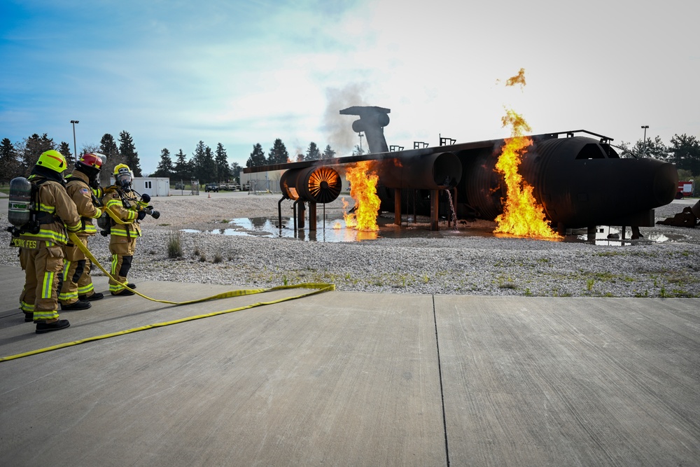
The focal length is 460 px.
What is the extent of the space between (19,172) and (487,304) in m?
48.8

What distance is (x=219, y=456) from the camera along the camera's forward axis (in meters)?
2.60

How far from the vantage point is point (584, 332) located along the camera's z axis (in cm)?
471

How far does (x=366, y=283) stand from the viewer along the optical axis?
24.7ft

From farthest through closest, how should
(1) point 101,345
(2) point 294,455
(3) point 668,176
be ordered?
(3) point 668,176
(1) point 101,345
(2) point 294,455

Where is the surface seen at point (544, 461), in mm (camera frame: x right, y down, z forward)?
(1082, 1267, 2539)

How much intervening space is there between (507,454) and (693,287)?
6.13 meters

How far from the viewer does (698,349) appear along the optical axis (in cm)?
420

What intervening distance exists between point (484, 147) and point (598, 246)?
775cm

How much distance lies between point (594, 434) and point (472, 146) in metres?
16.0

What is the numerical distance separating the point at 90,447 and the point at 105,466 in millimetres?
270

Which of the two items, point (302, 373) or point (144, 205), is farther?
point (144, 205)

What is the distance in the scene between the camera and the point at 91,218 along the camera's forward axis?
19.2ft

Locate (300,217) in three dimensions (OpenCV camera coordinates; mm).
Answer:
(-2239, -731, 20750)

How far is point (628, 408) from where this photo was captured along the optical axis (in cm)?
312

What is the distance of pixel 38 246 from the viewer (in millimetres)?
5051

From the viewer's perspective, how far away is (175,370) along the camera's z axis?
12.5 feet

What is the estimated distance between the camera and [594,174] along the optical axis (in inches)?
556

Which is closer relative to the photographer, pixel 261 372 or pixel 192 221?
pixel 261 372

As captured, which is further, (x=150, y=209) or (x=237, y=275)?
(x=237, y=275)

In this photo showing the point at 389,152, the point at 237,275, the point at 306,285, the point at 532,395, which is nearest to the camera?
the point at 532,395

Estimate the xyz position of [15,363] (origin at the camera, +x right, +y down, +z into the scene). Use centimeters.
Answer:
(-293, 114, 401)

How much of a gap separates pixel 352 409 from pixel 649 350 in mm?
2915
